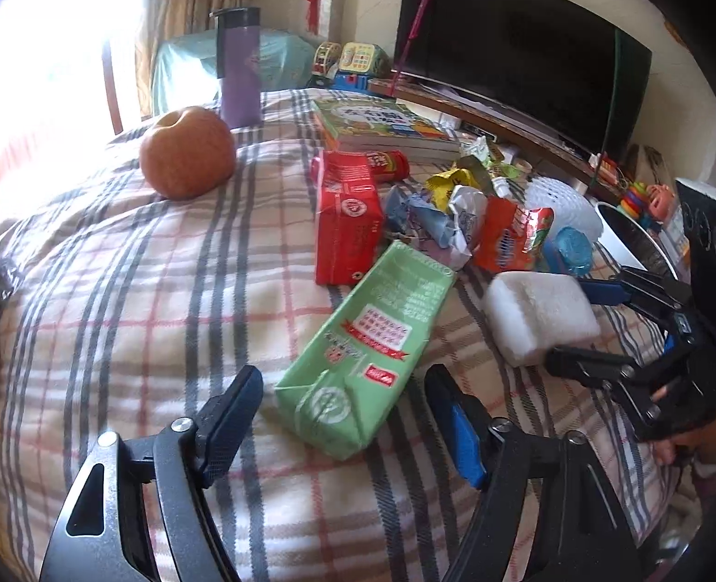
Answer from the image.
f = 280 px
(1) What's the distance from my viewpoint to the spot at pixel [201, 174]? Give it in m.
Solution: 0.20 meters.
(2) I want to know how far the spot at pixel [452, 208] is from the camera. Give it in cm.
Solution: 16 centimeters.
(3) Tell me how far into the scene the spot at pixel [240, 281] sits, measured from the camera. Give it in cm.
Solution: 15 centimeters.
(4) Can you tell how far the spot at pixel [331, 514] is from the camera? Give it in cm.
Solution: 9 centimeters.
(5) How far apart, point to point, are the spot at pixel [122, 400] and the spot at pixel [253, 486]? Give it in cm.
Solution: 8 centimeters.
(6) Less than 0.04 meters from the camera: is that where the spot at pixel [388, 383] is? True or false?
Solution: False.
